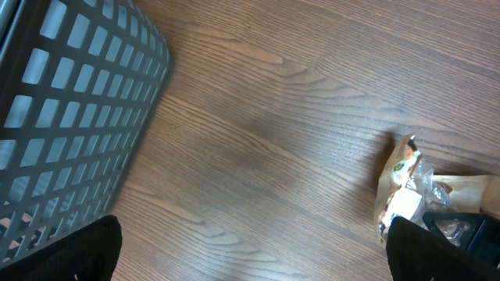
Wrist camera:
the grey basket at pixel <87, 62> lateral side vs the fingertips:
left
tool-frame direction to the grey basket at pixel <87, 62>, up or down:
up
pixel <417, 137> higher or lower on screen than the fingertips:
higher
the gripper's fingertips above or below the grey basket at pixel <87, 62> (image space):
below
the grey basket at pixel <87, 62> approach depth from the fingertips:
17.3 centimeters
